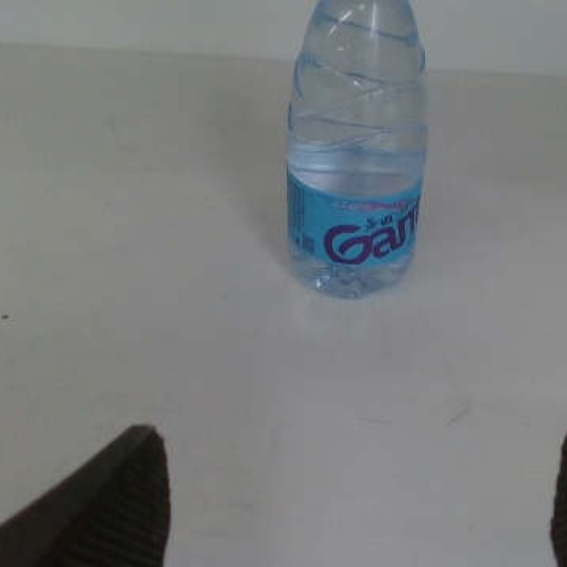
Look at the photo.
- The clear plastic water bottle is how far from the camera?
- Approximately 30.3 centimetres.
